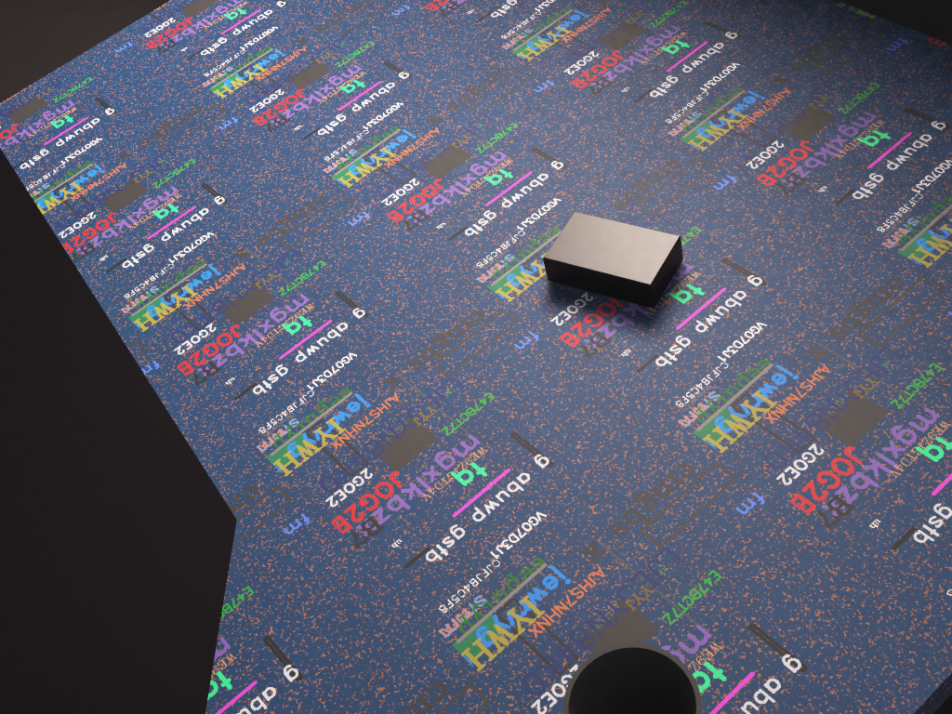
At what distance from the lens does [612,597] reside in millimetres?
807

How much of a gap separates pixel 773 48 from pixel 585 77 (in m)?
0.178

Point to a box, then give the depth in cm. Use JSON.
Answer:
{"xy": [614, 258], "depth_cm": 97.1}

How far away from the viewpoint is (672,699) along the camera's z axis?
0.714 m

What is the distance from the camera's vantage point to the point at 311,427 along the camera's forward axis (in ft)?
3.142

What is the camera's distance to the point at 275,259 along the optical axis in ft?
3.595

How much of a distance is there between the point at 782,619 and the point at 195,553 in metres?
0.369

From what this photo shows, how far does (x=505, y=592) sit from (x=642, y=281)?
27.5 centimetres

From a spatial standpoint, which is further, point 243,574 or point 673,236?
point 673,236

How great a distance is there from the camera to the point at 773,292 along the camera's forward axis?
95.1 centimetres

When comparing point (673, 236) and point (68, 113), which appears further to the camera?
point (68, 113)

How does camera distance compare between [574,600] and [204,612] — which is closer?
[204,612]

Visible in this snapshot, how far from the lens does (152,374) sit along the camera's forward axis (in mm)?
1033

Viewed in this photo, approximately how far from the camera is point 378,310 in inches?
40.45

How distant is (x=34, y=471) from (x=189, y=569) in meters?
0.175

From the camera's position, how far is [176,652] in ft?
2.234

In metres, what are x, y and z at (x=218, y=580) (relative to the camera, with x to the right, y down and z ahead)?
(-0.160, 0.139, 0.755)

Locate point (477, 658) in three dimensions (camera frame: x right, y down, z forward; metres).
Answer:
(0.001, 0.198, 0.798)
